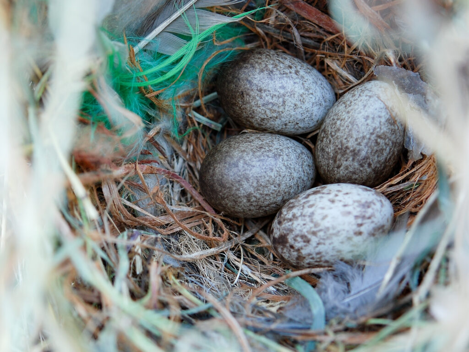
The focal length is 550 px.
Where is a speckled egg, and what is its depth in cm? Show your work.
Position in the image: (329, 225)
Endpoints: (272, 242), (390, 205)
Size in pixels = √((390 - 272)² + (242 - 205)²) = 124 px
Actual size ≈ 2.1 cm
Distance from the camera = focal length · actual size / size in pixels = 550 · 2.1 / 124 = 9.3 cm
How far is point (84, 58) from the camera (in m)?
0.08
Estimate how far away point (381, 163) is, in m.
0.10
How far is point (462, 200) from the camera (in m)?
0.08
